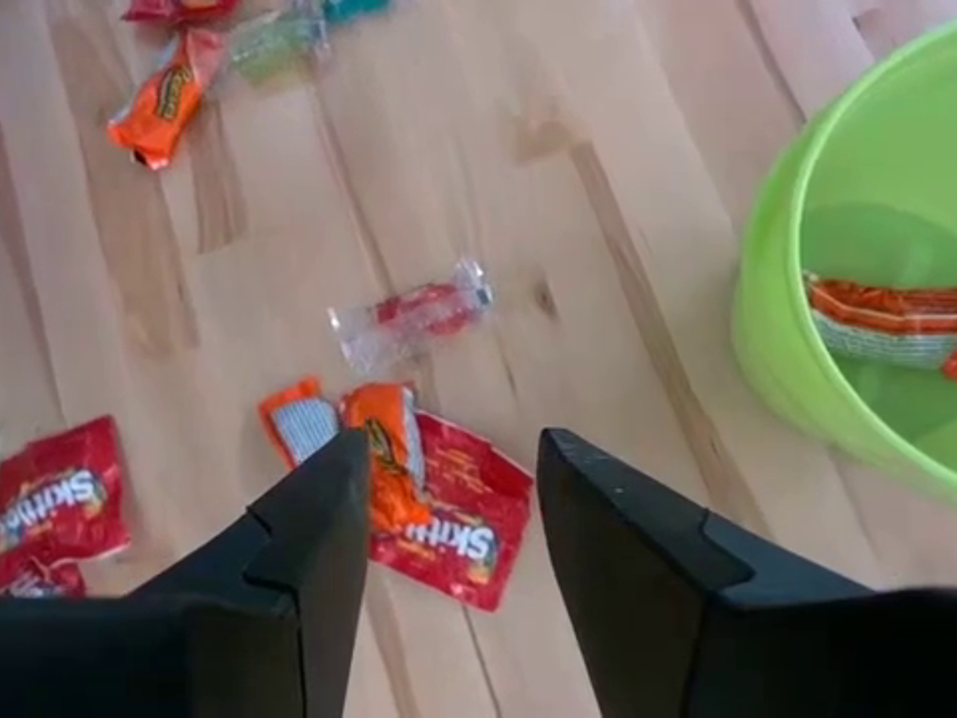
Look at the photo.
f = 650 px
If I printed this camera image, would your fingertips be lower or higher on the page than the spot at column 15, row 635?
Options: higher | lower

higher

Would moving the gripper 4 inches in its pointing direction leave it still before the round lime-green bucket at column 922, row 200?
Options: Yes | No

Yes

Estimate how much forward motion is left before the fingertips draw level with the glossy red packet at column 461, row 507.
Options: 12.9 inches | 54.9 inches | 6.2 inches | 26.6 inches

6.2 inches

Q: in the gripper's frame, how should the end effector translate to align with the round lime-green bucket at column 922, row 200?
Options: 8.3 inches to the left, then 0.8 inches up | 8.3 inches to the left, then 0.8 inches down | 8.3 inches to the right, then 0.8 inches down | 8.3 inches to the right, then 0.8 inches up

8.3 inches to the right, then 0.8 inches up

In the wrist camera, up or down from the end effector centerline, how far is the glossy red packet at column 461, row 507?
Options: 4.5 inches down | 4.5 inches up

4.5 inches down

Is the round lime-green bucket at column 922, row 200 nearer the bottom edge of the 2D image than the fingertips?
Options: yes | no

no

